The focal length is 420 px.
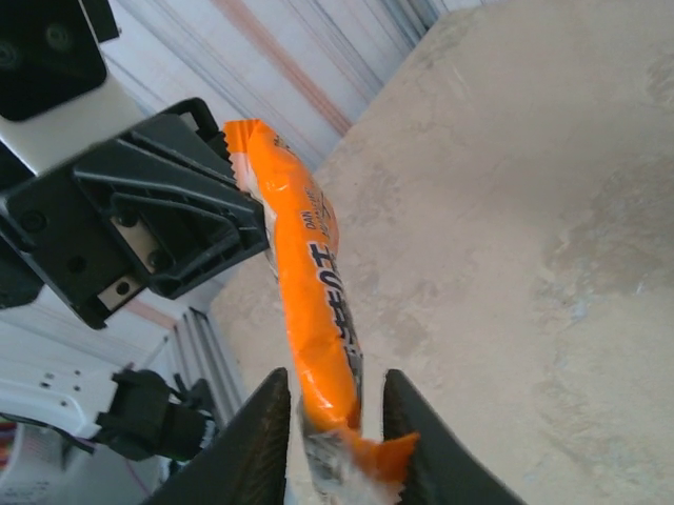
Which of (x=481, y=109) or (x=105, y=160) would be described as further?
(x=481, y=109)

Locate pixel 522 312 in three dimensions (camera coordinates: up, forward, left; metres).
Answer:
(-0.055, 0.358, -0.163)

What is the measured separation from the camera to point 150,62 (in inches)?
25.68

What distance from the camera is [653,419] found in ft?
0.858

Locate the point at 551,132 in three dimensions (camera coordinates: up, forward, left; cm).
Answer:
(12.8, 44.5, -23.4)

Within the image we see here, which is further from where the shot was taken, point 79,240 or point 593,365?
point 593,365

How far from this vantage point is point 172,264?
170 millimetres

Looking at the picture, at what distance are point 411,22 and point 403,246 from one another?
54.2cm

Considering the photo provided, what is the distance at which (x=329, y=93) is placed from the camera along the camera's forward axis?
798 mm

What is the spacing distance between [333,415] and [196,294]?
2.629 feet

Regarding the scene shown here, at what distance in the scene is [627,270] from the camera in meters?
0.318

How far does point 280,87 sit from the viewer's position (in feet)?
2.475

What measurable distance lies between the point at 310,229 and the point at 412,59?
762mm

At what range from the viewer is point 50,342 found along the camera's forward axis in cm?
73.0

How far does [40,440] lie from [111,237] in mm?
637

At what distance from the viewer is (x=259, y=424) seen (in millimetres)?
67

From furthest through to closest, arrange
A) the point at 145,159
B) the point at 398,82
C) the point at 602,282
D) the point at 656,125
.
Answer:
the point at 398,82
the point at 656,125
the point at 602,282
the point at 145,159

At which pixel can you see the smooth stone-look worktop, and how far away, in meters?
[549, 189], 0.407 meters
